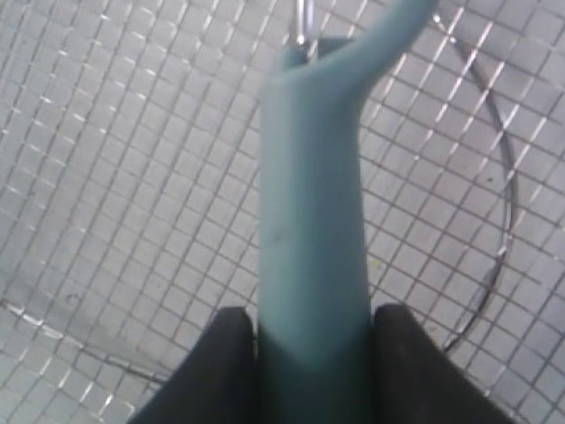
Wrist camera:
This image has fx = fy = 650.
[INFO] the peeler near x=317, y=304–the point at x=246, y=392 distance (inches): 0.7
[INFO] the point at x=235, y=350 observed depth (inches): 3.8
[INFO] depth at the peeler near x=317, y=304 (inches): 4.0
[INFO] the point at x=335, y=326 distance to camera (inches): 3.9
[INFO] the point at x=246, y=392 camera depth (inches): 3.6
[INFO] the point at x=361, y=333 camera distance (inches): 4.0
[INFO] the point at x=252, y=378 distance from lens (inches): 3.8
